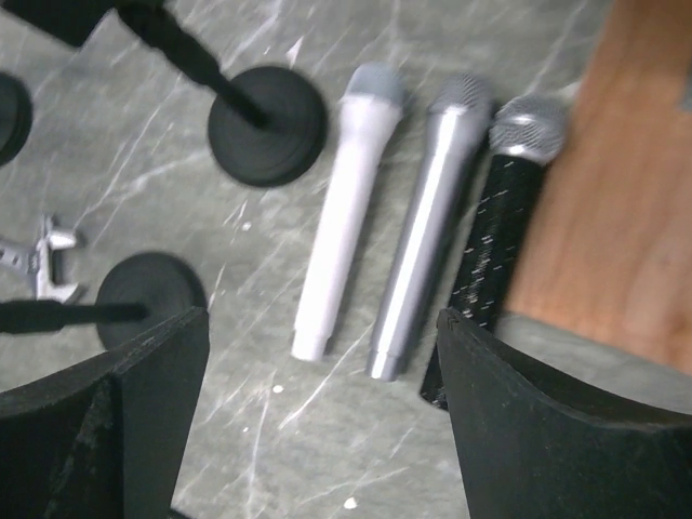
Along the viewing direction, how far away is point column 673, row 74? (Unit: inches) ~13 inches
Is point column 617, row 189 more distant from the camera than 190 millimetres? Yes
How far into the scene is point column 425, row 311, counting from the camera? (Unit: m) ~0.37 metres
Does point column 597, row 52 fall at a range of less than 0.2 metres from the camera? No
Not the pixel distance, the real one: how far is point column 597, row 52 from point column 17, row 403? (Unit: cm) ~40 centimetres
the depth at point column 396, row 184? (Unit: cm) ~38 centimetres
